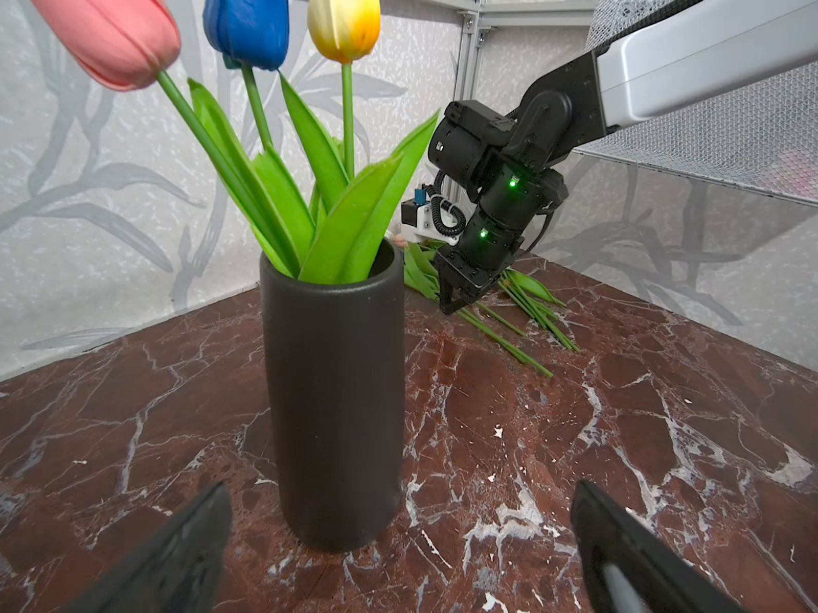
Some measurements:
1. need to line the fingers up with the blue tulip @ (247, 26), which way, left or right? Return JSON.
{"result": "left"}
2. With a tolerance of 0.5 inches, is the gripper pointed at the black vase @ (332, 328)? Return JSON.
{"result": false}
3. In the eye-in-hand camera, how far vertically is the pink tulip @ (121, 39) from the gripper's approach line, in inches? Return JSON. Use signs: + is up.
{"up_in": 4.4}
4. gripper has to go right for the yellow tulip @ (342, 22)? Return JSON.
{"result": false}
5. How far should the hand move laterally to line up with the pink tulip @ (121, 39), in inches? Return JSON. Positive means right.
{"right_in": -3.6}
